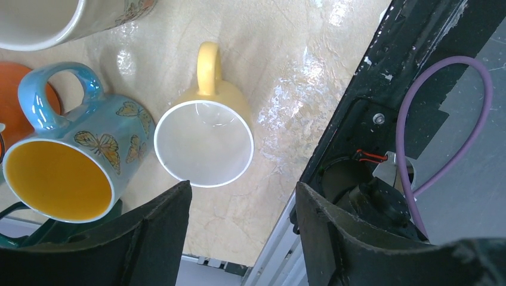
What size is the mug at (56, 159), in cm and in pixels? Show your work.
True size ~ 12.2 cm
Edges: (27, 205), (103, 89)
Size in pixels = sqrt((103 - 27)**2 + (205 - 89)**2) = 139 px
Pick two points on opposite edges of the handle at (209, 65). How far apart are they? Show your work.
True size ~ 3.9 cm
Edges: (209, 42), (209, 95)
Size in pixels = 95 - 42 = 53 px
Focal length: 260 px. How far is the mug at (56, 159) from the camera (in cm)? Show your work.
Depth = focal length * true size / size in pixels = 260 * 12.2 / 139 = 22.8 cm
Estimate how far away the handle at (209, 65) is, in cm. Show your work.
Depth = focal length * true size / size in pixels = 260 * 3.9 / 53 = 19.1 cm
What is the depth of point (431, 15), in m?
0.252
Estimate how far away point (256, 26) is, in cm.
25.8
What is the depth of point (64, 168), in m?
0.242
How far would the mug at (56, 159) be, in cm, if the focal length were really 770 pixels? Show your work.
Depth = focal length * true size / size in pixels = 770 * 12.2 / 139 = 67.6 cm
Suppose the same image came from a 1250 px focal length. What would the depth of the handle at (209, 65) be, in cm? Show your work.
Depth = focal length * true size / size in pixels = 1250 * 3.9 / 53 = 92.0 cm
